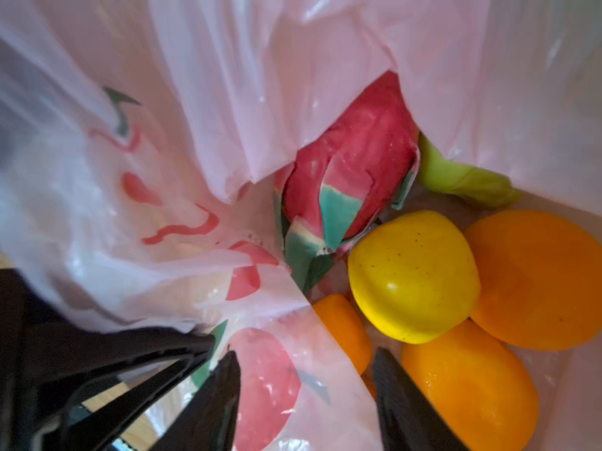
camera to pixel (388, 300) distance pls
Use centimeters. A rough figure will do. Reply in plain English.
Relative to the camera, pixel (388, 300) sits at a depth of 14 centimeters.
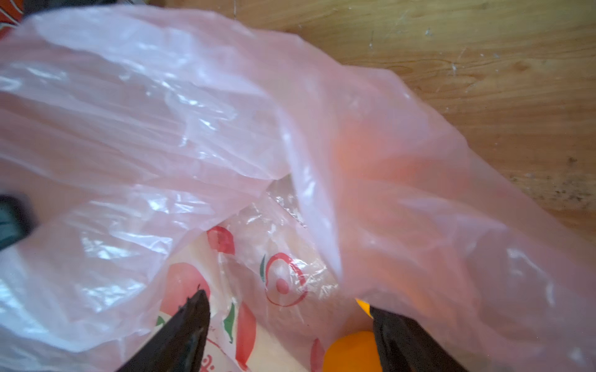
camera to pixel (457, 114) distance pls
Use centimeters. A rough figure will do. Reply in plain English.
Relative to the camera, pixel (457, 114) sits at a depth of 18 centimeters.
